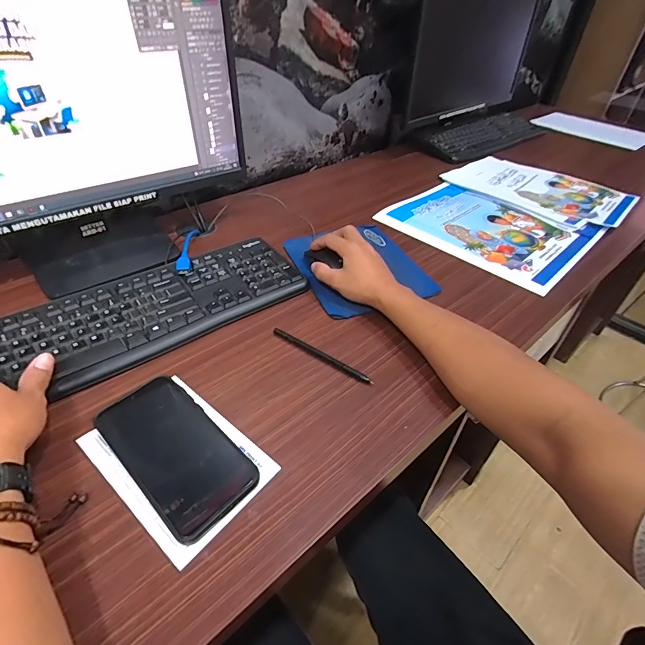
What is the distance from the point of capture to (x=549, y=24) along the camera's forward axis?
1.329 meters

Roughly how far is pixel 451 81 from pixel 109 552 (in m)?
1.385

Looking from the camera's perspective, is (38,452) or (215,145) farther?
(215,145)

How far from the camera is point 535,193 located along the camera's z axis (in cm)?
83.4

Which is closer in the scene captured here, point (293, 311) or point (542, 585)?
point (293, 311)

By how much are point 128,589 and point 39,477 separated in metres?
0.136

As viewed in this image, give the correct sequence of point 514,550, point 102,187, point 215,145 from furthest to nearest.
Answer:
point 514,550, point 215,145, point 102,187

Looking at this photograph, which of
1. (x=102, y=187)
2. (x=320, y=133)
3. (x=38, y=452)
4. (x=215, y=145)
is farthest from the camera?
(x=320, y=133)

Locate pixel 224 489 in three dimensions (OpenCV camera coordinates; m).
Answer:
(-0.082, 0.141, 0.324)

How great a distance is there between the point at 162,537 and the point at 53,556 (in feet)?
0.263

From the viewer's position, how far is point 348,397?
413mm

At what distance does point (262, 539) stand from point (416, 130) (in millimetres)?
1031

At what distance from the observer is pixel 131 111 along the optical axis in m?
0.515

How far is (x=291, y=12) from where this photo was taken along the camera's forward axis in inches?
27.50

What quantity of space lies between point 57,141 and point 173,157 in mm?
146

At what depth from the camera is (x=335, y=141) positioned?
3.065 ft

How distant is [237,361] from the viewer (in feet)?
1.468

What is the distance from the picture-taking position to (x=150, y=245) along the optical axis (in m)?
0.612

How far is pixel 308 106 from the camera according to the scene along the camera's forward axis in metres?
0.834

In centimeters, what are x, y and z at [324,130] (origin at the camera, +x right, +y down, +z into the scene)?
(0.5, -44.9, 89.9)

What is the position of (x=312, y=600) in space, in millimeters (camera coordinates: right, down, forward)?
(-23, 636, 881)

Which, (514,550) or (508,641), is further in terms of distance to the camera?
(514,550)

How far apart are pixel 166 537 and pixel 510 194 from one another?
34.52 inches
